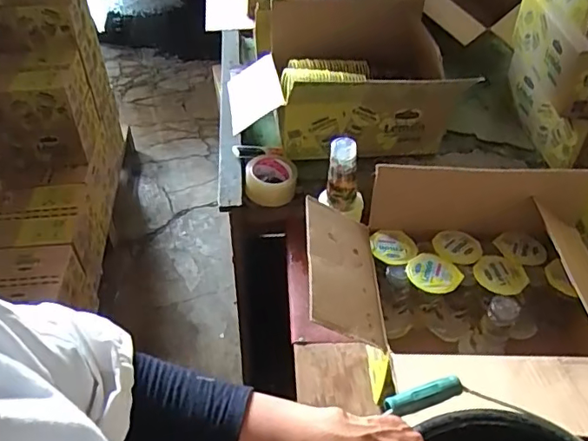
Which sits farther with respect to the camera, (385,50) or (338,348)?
(385,50)

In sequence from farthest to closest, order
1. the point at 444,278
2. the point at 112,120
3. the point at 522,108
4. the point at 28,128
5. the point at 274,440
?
the point at 112,120, the point at 28,128, the point at 522,108, the point at 444,278, the point at 274,440

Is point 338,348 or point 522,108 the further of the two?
point 522,108

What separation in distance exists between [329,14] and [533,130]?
0.502 m

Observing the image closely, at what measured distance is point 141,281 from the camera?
172.3 cm

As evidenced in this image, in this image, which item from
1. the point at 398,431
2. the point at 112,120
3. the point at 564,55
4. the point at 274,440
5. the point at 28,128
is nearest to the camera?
the point at 274,440

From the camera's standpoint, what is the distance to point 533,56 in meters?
1.080

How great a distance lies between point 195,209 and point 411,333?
4.155ft

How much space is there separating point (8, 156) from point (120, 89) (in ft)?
3.537

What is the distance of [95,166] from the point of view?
1.599 meters

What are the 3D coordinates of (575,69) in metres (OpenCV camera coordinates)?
(0.493, -0.266, 0.906)

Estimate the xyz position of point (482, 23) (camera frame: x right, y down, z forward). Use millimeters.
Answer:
(448, -468, 1230)

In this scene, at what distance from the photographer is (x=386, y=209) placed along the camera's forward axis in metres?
0.799

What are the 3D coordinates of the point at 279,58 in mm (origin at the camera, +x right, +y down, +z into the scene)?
(-37, -404, 1290)

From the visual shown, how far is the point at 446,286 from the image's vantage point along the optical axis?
74.6 centimetres

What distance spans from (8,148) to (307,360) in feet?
3.772

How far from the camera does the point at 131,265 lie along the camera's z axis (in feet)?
5.810

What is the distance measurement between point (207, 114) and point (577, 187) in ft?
5.812

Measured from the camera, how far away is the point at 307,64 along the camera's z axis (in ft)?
3.529

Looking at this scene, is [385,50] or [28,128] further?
[28,128]

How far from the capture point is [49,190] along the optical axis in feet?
4.640

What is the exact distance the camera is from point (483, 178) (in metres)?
0.768

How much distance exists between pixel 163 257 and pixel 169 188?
0.368 m
